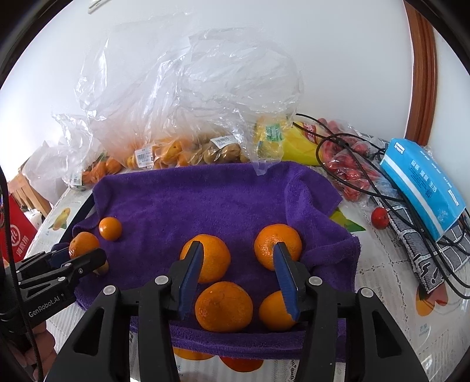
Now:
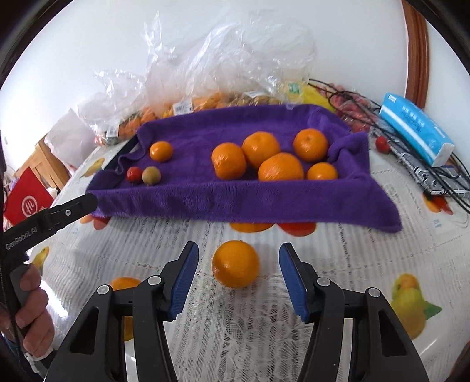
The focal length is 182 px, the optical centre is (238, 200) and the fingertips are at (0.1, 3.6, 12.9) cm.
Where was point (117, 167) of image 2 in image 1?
[71, 241]
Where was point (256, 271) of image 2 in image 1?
out of view
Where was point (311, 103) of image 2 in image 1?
[293, 160]
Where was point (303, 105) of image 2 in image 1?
[282, 163]
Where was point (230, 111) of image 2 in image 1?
[188, 172]
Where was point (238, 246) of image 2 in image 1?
out of view
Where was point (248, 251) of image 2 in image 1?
out of view
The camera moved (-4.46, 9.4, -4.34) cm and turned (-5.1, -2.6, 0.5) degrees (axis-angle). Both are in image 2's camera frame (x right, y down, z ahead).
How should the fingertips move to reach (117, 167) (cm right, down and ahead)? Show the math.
Match in image 1: (71, 241)
Lens distortion: too large to triangulate
Depth: about 23.8 cm
Right of the camera: about -19.2 cm
Down from the camera: about -5.3 cm
From the fingertips = (right, down, depth) - fingertips = (-19.2, -5.3, 23.8) - (0.1, 3.6, 12.9) = (-19.3, -8.9, 10.9) cm
If I closed now, would that point be between the fingertips? no
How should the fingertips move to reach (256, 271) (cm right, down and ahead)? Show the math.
Match in image 1: out of view, so can't triangulate
Depth: about 11.1 cm
Right of the camera: about 1.1 cm
Down from the camera: about 4.6 cm
From the fingertips = (right, down, depth) - fingertips = (1.1, 4.6, 11.1) - (0.1, 3.6, 12.9) = (1.0, 1.0, -1.8) cm
If I closed now, would that point be between the fingertips? yes
